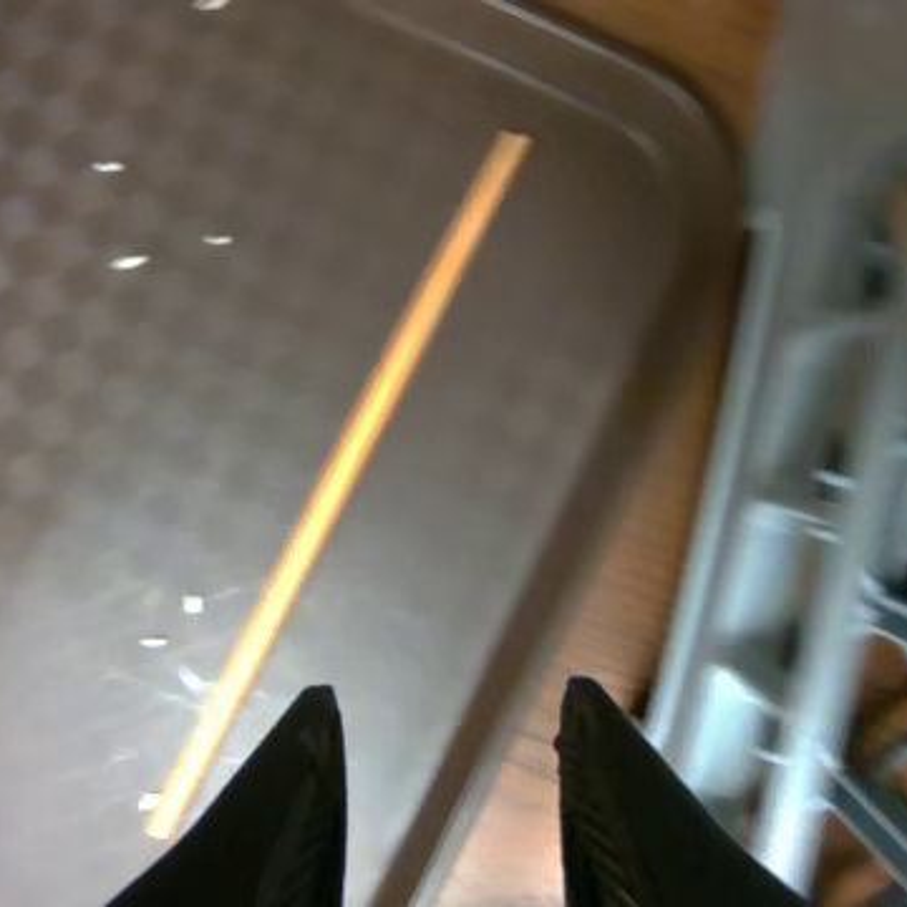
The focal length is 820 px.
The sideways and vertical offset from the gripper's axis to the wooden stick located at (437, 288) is 0.2 in to the left and 0.5 in up.
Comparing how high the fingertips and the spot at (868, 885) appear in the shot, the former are higher.
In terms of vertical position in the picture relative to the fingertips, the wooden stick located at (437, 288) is further up.
